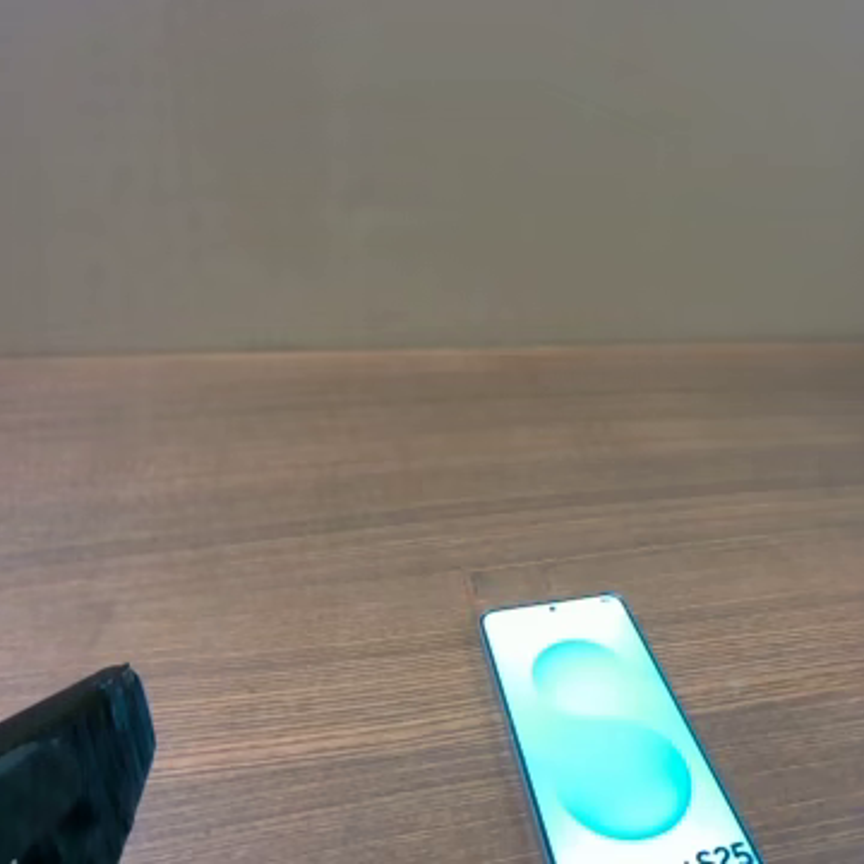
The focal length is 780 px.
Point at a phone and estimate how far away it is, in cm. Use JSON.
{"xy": [630, 802], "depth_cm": 27.7}
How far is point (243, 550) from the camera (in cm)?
39.1
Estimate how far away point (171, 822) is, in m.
0.26
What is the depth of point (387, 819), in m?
0.27
